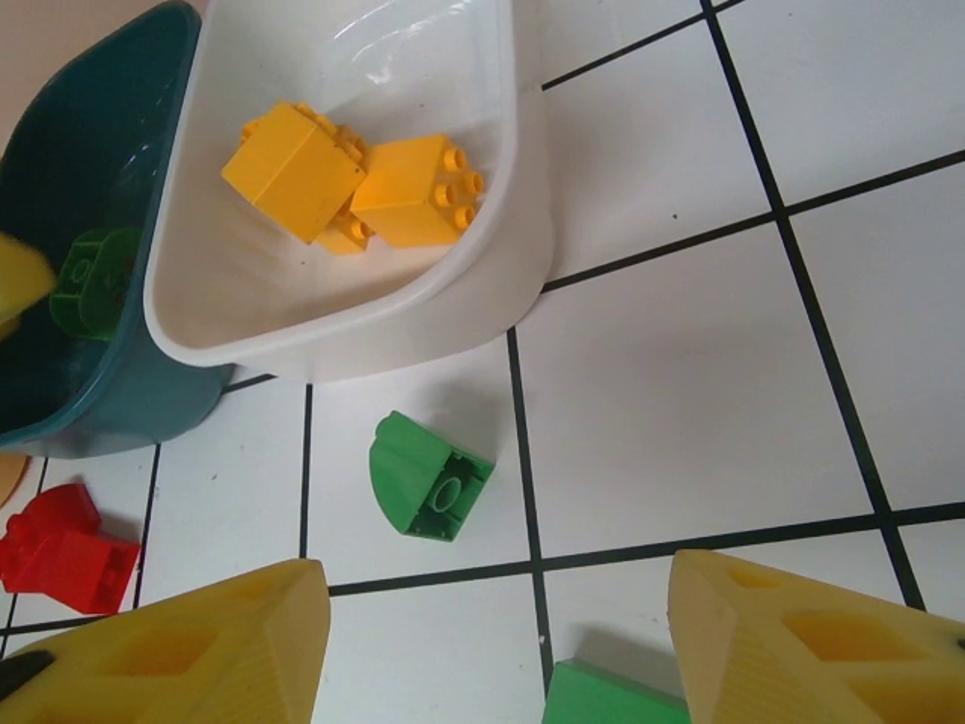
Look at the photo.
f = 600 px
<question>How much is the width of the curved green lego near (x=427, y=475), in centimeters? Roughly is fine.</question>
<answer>4 centimeters</answer>
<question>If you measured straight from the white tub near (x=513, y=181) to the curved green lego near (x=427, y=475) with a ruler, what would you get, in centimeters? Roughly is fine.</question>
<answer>9 centimeters</answer>
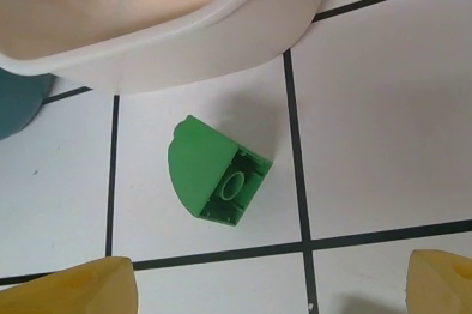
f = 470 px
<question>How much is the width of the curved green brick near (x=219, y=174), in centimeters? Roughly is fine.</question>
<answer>4 centimeters</answer>
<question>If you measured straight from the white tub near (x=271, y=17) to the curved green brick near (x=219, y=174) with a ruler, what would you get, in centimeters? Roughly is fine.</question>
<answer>6 centimeters</answer>
